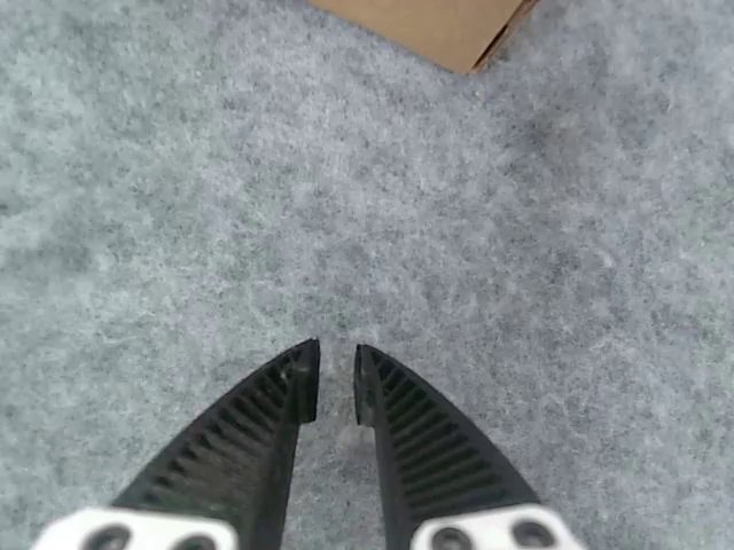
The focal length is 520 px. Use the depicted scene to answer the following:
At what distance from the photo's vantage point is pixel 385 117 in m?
0.146

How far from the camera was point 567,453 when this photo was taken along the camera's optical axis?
0.485 ft

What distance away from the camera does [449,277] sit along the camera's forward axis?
0.477 feet

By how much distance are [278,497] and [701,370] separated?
132 mm

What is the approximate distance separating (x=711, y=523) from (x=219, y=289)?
0.159 metres

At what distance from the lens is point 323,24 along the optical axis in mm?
146

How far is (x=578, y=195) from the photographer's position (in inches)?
6.03

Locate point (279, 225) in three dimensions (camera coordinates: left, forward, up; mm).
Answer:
(27, 140, 14)

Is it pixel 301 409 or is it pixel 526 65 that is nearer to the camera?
pixel 301 409

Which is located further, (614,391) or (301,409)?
(614,391)

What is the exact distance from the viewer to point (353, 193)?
14.3cm

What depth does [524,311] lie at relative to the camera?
0.149 m

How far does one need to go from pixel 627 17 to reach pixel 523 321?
0.100m

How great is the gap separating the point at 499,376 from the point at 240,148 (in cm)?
9.5

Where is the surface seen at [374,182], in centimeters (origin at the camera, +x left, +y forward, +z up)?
(0.1, 14.4, 2.6)

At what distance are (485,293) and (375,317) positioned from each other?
3.2 centimetres

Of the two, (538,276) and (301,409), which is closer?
(301,409)

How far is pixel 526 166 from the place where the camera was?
151 millimetres

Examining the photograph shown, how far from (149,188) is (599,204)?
0.127m

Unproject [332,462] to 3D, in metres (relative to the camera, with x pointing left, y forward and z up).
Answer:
(0.012, 0.137, -0.049)

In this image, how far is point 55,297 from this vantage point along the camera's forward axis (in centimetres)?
13.1
